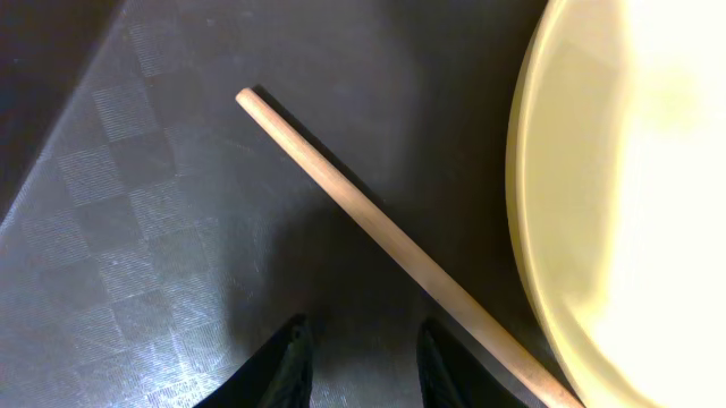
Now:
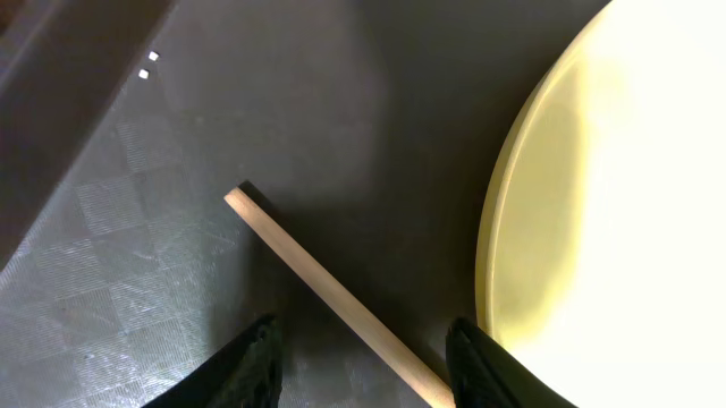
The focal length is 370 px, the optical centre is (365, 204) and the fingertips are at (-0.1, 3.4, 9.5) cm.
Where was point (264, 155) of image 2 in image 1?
[278, 58]
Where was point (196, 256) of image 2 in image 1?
[212, 163]
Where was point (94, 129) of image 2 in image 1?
[107, 31]
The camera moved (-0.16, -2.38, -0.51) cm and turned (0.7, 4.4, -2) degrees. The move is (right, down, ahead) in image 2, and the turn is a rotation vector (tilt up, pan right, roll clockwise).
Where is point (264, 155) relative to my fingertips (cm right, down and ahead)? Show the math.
Same point in image 1: (278, 58)
Lens distortion: small
With the camera's turn undone = (278, 58) rotated by (-0.7, -4.4, 2) degrees = (253, 57)
Disparity in y = 57 − 155 = -98 px
Pixels from centre = 57 − 204 = -147 px
Depth = (focal length × move down − pixels from centre × move ahead) ÷ disparity = (370 × (-2.38) − (-147) × (-0.51)) ÷ (-98) = (-880.6 − 74.97) ÷ (-98) = -955.57 ÷ (-98) = 9.8 cm
Right of the camera = (x − centre x) × depth ÷ focal length = (264 − 365) × 9.8 ÷ 370 = -2.7 cm
Down from the camera = (y − centre y) × depth ÷ focal length = (155 − 204) × 9.8 ÷ 370 = -1.3 cm
From the fingertips = (right, down, depth) − fingertips = (-2.7, -1.3, 9.8) − (-0.1, 3.4, 9.5) = (-2.6, -4.7, 0.3) cm
Between the fingers? no
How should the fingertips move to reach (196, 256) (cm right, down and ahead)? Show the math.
Same point in image 1: (212, 163)
Lens distortion: small
With the camera's turn undone = (212, 163) rotated by (-0.7, -4.4, 2) degrees = (179, 160)
Disparity in y = 160 − 256 = -96 px
Pixels from centre = 160 − 204 = -44 px
Depth = (focal length × move down − pixels from centre × move ahead) ÷ disparity = (370 × (-2.38) − (-44) × (-0.51)) ÷ (-96) = (-880.6 − 22.44) ÷ (-96) = -903.04 ÷ (-96) = 9.4 cm
Right of the camera = (x − centre x) × depth ÷ focal length = (196 − 365) × 9.4 ÷ 370 = -4.3 cm
Down from the camera = (y − centre y) × depth ÷ focal length = (256 − 204) × 9.4 ÷ 370 = 1.3 cm
From the fingertips = (right, down, depth) − fingertips = (-4.3, 1.3, 9.4) − (-0.1, 3.4, 9.5) = (-4.2, -2.1, -0.1) cm
Between the fingers? no
